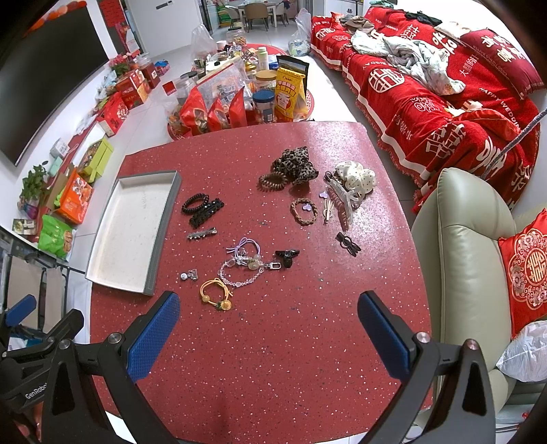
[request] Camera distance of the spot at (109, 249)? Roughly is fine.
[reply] Looks like 0.41 m.
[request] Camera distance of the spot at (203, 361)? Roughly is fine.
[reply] Looks like 0.31 m.
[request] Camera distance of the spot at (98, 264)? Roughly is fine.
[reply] Looks like 0.40 m.
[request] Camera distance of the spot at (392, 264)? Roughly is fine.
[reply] Looks like 0.36 m.
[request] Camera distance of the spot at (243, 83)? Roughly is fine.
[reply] Looks like 0.77 m.
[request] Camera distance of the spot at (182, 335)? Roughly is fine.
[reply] Looks like 0.33 m.
